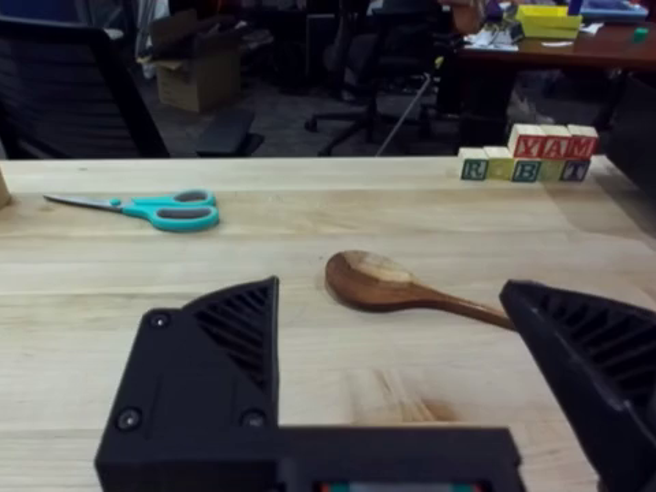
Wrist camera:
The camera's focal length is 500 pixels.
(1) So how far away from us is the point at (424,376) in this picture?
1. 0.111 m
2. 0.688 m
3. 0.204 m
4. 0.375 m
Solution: 4. 0.375 m
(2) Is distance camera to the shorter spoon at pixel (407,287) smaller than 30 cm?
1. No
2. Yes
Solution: 1. No
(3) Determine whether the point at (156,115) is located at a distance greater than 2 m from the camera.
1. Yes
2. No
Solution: 1. Yes
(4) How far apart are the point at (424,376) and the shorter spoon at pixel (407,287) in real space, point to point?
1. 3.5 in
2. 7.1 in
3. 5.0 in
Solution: 1. 3.5 in
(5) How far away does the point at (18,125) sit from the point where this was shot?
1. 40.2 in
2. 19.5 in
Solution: 1. 40.2 in
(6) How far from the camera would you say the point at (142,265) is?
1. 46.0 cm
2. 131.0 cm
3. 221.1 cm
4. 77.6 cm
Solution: 1. 46.0 cm
